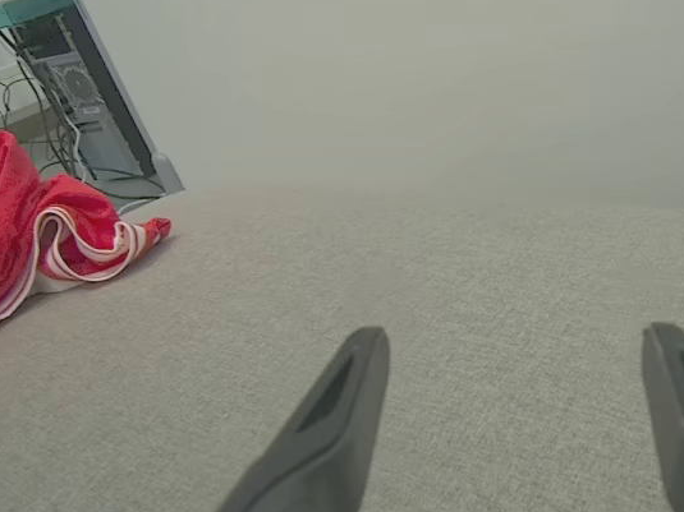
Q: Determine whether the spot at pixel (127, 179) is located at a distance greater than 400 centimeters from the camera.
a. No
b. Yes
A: a
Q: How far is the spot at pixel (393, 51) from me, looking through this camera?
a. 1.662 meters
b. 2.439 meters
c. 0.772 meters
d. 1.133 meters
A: c
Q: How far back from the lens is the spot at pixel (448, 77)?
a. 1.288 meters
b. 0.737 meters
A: b
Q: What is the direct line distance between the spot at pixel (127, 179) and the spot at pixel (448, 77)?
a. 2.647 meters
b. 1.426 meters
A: b
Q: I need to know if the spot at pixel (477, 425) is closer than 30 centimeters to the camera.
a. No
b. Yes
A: b
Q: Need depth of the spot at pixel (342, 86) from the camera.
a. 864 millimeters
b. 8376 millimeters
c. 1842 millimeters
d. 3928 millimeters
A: a
